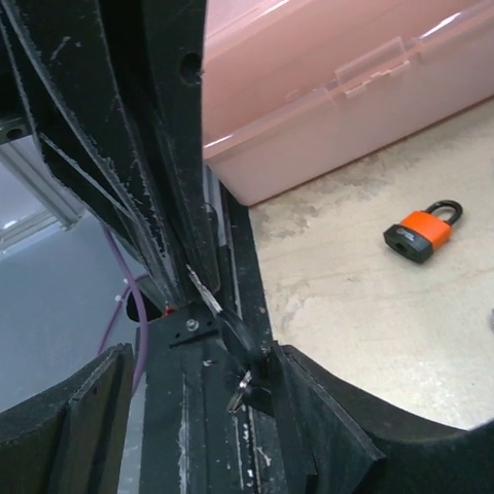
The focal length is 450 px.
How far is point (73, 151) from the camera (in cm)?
15.6
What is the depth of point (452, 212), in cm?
43.1
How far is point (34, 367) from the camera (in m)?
0.602
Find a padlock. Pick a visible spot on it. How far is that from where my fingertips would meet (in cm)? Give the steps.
Where the fingertips would meet: pixel (200, 362), depth: about 14.6 cm
Padlock: pixel (416, 237), depth: about 40.7 cm
Ahead = object depth - fingertip depth = 40.7 - 14.6 = 26.1 cm
Right of the fingertips: about 19.4 cm
Down from the fingertips: about -4.9 cm
Total distance = sqrt(ahead^2 + right^2 + down^2) = sqrt(26.1^2 + 19.4^2 + (-4.9)^2) = 32.9 cm
